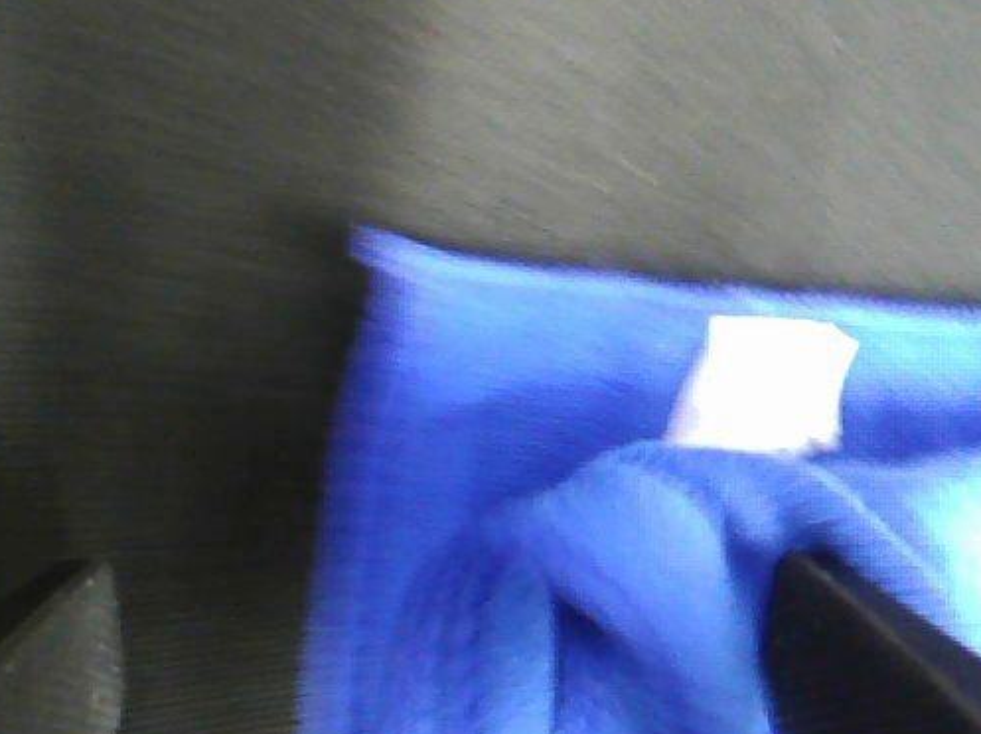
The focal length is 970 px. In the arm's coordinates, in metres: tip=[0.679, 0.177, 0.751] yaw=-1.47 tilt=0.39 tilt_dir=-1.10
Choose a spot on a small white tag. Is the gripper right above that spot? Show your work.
Small white tag: at (762, 385)
Going straight down, the gripper lands at: (392, 563)
Error right in the image ≈ 0.061 m
Error up in the image ≈ 0.022 m
Image right, in the arm's axes = (cos(yaw), sin(yaw)) = (cos(-1.47), sin(-1.47)) = (0.101, -0.995)
Image up, in the arm's axes = (-sin(yaw), cos(yaw)) = (0.995, 0.101)
Move = error right × image right + error up × image up = 0.061 × (0.101, -0.995) + 0.022 × (0.995, 0.101) = (0.028, -0.058) m
Target = tip + move = (0.679, 0.177) + (0.028, -0.058) = (0.707, 0.119) m
Distance to move = √(0.028² + (-0.058)²) = 0.064 m
Lined up (within 0.02 m)? 0.064 ≥ 0.02, so no
